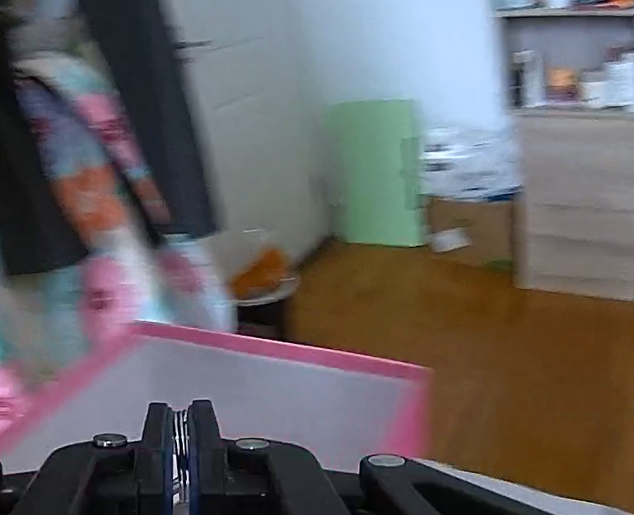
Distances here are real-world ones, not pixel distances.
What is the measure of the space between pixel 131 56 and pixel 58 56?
169 mm

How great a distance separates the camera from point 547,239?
6.556 ft

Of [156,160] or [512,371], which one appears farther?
[512,371]

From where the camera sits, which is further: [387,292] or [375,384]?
[387,292]

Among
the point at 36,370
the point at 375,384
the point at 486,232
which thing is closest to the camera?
the point at 375,384

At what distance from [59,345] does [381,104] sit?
1.746 meters

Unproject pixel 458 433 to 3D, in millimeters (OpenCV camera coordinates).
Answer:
(371, 433, 1493)

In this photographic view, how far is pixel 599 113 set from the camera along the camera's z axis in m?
1.749

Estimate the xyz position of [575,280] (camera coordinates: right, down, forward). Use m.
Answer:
(0.902, 0.068, 2.000)

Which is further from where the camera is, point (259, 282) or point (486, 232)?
point (486, 232)

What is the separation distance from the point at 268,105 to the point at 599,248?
129.1 centimetres

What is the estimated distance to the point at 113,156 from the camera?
112.2 cm

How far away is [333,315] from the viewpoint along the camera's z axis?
213.7 cm

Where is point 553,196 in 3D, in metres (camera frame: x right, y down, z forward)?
(0.791, -0.202, 1.926)

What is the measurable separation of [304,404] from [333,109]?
2275mm

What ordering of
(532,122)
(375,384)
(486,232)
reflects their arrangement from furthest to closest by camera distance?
(486,232) → (532,122) → (375,384)

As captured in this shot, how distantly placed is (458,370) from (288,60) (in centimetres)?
136.7

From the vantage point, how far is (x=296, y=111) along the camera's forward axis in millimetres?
2435

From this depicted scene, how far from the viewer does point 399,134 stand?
2.439 m

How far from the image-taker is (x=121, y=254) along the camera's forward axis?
1152 millimetres

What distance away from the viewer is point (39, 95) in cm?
100.8

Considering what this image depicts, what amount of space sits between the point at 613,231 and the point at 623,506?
0.963m

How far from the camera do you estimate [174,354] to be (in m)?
0.405
